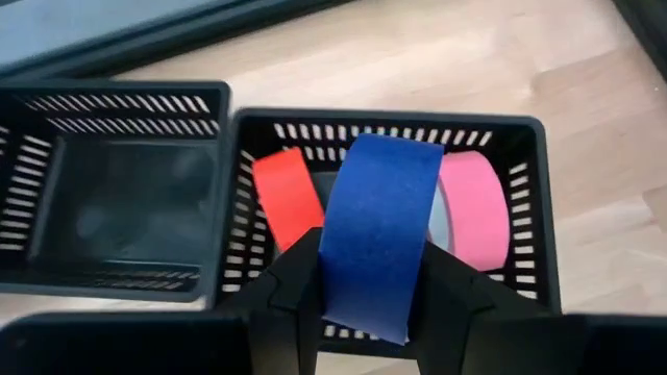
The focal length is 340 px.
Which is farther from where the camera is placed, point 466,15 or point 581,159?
point 466,15

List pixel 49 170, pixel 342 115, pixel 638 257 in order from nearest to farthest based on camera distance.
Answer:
pixel 342 115 < pixel 638 257 < pixel 49 170

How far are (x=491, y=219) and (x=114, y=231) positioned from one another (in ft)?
0.727

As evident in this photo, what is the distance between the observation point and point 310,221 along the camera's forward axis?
15.5 cm

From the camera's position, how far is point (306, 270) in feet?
0.246

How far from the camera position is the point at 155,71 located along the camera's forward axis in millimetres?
246

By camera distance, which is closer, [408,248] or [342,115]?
[408,248]

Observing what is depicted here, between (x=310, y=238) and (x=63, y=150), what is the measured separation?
22.9 cm

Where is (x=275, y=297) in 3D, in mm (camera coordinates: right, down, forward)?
(-10, 20, 63)

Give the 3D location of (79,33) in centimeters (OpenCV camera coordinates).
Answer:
(-18.8, -11.5, 25.0)

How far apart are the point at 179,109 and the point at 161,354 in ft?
0.629

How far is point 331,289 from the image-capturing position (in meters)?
0.085

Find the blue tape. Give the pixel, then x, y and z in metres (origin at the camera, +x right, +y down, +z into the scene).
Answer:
(380,208), at (0.012, 0.005, 0.080)

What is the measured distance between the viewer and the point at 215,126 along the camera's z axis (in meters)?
0.213

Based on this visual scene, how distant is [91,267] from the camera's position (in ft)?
0.685

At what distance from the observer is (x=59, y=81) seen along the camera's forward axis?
0.187 meters

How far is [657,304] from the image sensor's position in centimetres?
19.0

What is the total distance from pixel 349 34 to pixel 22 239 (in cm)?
25.5
